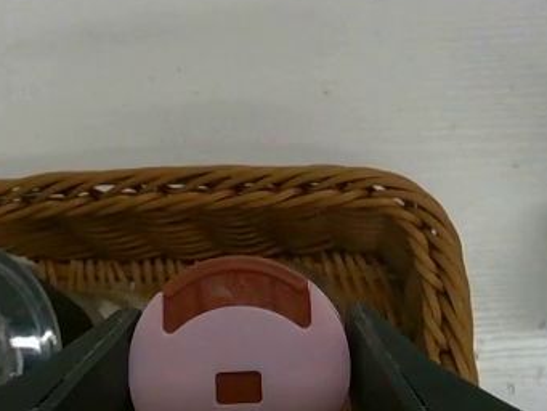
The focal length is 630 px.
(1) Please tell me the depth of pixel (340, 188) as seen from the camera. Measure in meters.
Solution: 0.231 m
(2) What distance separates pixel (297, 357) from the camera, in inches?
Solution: 5.3 in
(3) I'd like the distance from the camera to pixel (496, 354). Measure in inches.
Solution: 10.3 in
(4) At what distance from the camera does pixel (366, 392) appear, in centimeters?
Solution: 10.9 cm
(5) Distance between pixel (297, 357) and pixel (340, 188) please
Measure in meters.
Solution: 0.105 m
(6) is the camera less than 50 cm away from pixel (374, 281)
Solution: yes
